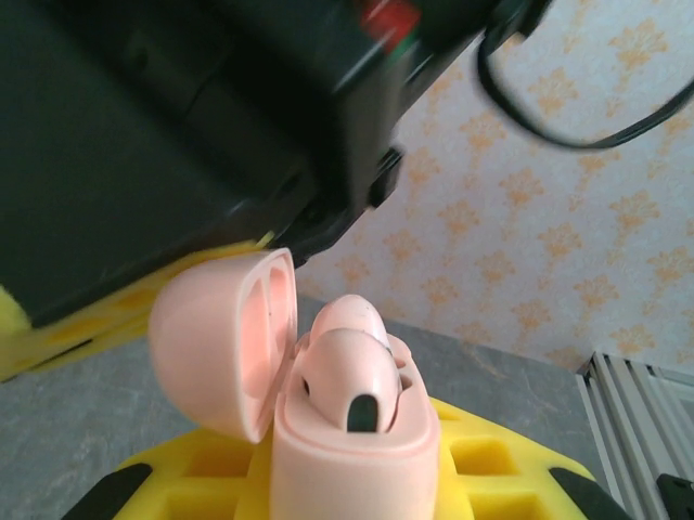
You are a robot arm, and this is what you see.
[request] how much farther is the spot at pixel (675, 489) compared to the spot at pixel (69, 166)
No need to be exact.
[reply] approximately 14 inches
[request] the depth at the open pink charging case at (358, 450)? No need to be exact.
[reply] approximately 2 inches
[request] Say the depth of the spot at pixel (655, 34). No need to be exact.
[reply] approximately 19 inches
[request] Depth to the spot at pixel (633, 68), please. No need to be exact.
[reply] approximately 19 inches
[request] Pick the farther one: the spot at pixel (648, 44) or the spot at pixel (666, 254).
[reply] the spot at pixel (666, 254)
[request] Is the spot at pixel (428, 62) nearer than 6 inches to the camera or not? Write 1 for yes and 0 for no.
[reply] 1
